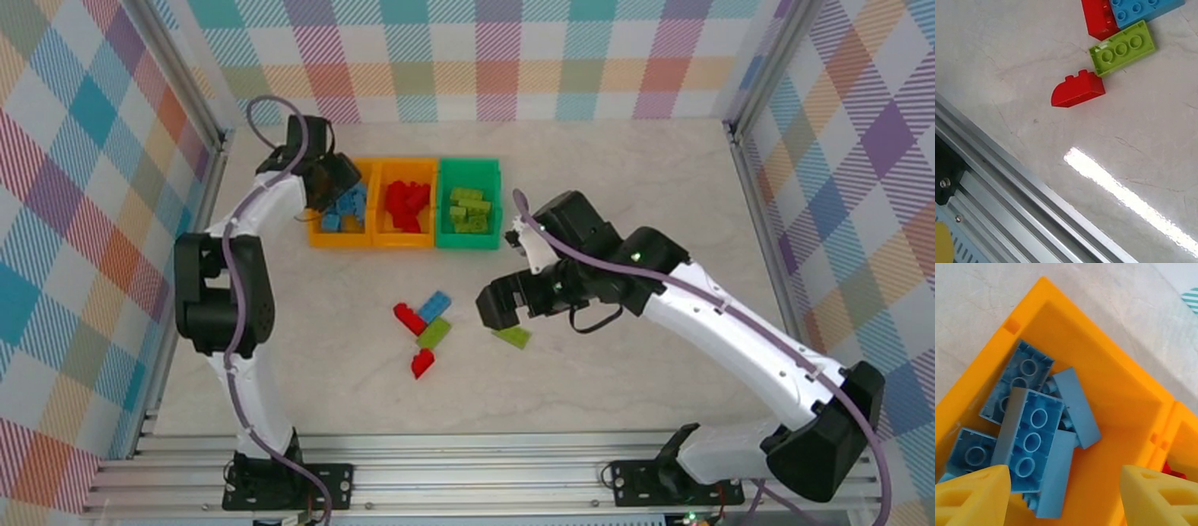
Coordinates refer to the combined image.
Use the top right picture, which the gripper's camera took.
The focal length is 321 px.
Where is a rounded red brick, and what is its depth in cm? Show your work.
Pixel: (1078, 89)
Opposite edges: (1050, 98), (1101, 78)
Size in the image = √((1101 − 1050)² + (98 − 78)²) = 55 px
Actual size ≈ 5.5 cm
Distance = focal length × actual size / size in the image = 321 × 5.5 / 55 = 32.1 cm
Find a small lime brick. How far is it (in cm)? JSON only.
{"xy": [1123, 50], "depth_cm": 31.5}
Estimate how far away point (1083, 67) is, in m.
0.343
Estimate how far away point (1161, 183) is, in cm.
30.4
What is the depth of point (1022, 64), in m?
0.378
